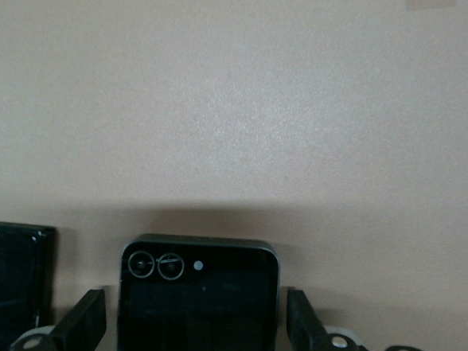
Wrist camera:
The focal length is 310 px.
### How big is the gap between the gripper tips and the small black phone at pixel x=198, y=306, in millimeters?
Roughly 25 millimeters.

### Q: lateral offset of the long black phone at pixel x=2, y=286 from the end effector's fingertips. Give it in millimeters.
Looks like 89 millimeters to the left.

